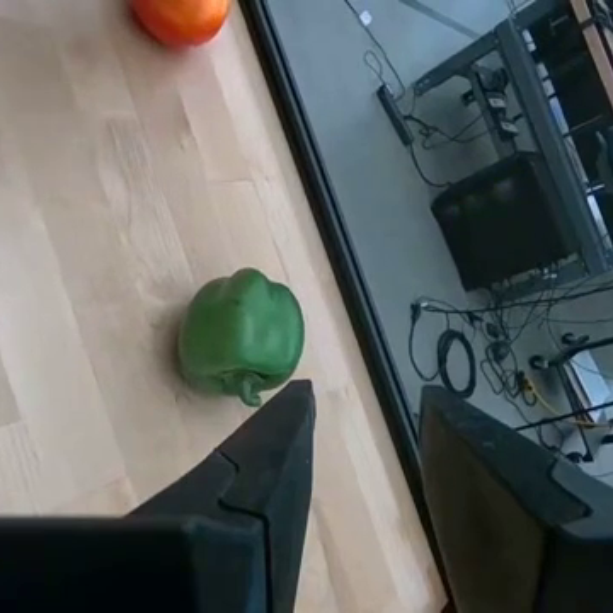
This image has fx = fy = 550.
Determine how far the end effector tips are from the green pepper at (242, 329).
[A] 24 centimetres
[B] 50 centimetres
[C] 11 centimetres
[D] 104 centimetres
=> A
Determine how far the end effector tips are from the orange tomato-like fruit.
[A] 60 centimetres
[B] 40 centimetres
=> B
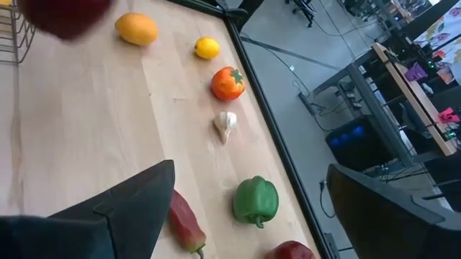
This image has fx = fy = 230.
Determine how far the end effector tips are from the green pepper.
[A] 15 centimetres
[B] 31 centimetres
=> B
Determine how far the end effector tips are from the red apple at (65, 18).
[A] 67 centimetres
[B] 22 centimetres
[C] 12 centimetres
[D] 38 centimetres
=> B
